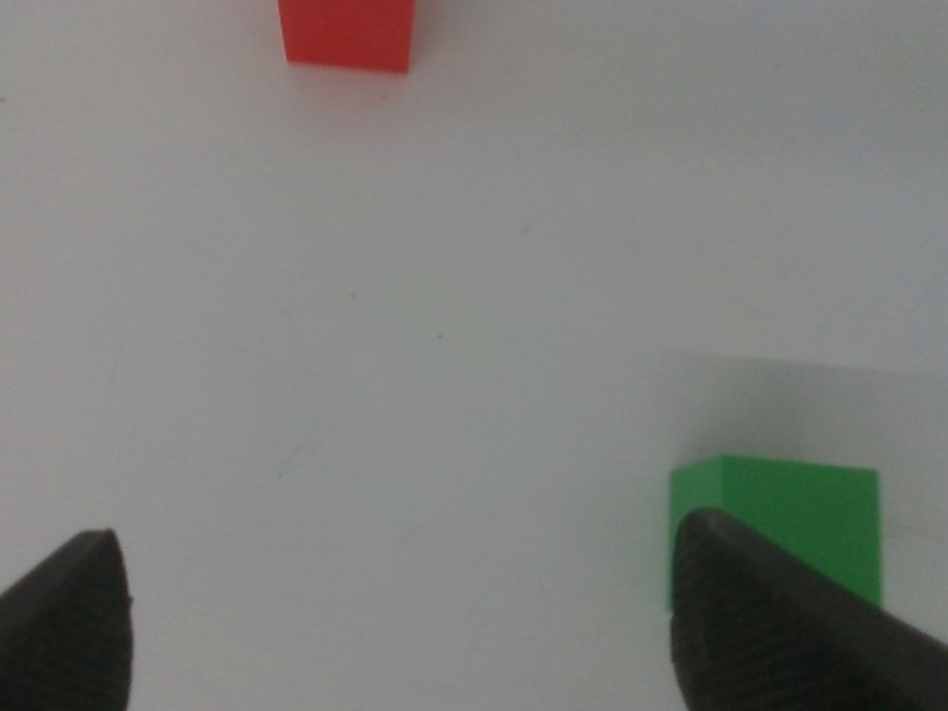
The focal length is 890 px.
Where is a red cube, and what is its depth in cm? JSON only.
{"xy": [344, 32], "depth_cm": 34.2}
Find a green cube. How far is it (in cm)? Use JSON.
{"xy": [804, 502], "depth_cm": 27.3}
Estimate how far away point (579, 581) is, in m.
0.316
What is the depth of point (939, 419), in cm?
32.8
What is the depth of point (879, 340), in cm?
33.6
